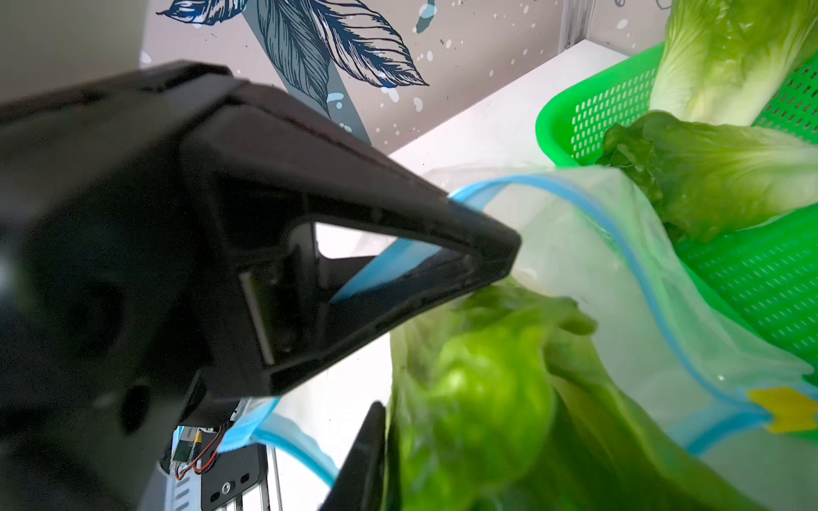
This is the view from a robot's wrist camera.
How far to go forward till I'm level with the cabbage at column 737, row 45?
0.248 meters.
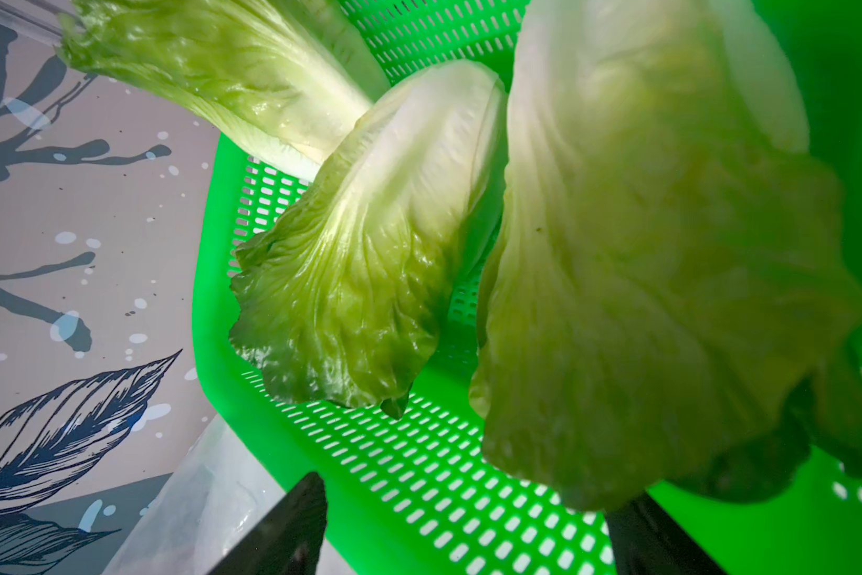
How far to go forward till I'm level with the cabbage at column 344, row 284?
0.083 meters.
